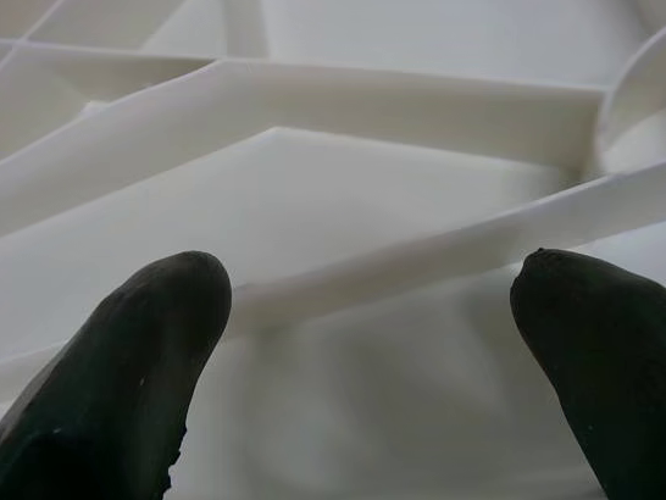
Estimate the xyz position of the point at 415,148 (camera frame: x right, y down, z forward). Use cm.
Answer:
(2.3, -2.8, 13.6)

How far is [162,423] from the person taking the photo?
0.234 feet

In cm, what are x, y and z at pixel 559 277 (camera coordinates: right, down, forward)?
(3.9, 0.5, 8.7)

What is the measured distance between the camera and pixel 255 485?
0.112m

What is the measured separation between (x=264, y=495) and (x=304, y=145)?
3.68 inches

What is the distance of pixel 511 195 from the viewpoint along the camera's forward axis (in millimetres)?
117

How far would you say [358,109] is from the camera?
5.39 inches

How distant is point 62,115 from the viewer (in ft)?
0.577

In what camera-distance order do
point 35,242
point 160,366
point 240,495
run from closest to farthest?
1. point 160,366
2. point 240,495
3. point 35,242

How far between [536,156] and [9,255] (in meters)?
0.167

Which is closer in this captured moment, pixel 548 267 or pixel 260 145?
pixel 548 267

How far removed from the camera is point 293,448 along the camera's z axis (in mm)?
116

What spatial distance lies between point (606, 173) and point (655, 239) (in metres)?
0.018

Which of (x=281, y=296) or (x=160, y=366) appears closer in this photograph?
(x=160, y=366)

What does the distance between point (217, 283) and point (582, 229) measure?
8.1 centimetres

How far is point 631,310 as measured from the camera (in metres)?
0.071

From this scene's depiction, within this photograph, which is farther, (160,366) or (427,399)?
(427,399)

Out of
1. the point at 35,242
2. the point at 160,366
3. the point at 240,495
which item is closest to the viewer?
the point at 160,366

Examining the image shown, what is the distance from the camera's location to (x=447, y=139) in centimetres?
13.1

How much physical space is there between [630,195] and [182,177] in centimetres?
12.1

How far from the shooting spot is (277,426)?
118 millimetres

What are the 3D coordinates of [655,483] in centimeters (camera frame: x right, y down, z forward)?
(4.0, 2.9, 6.2)
